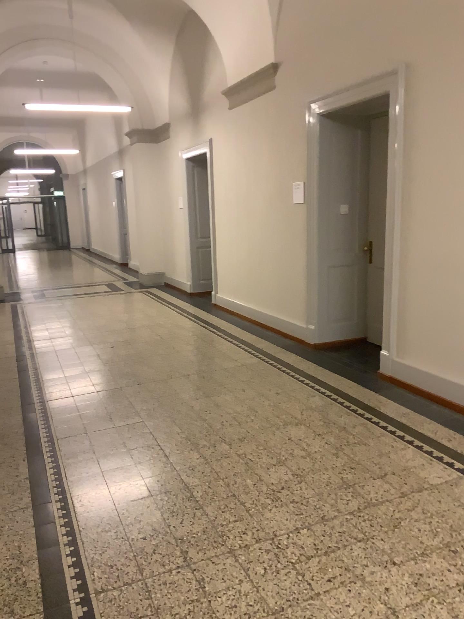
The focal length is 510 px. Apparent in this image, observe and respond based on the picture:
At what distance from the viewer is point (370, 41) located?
4160 millimetres

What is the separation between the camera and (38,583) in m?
2.13

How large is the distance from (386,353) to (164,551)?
2.72 meters

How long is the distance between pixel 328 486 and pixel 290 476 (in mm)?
228

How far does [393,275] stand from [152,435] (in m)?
2.29

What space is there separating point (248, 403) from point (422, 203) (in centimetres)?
201

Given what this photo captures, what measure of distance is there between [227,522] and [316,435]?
109cm

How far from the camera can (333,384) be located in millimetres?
4301

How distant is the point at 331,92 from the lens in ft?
15.0

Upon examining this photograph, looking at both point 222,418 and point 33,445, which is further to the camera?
point 222,418

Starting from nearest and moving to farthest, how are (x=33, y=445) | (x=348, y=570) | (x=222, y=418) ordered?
(x=348, y=570)
(x=33, y=445)
(x=222, y=418)

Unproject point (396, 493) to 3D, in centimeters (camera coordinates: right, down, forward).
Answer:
(87, 100, 269)

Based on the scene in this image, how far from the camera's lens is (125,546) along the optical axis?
2.34 meters

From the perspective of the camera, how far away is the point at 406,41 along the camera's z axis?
383 cm

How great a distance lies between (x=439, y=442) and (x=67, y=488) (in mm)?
2245

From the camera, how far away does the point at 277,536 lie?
7.81 feet

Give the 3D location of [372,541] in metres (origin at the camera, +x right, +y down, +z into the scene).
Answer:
(0.64, 1.08, 2.32)

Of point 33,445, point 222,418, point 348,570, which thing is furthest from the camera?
point 222,418

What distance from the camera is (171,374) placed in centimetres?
467

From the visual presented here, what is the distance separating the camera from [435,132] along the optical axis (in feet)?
12.0

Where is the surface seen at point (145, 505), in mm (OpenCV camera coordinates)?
(-446, 1049, 2654)

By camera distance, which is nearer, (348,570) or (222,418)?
(348,570)
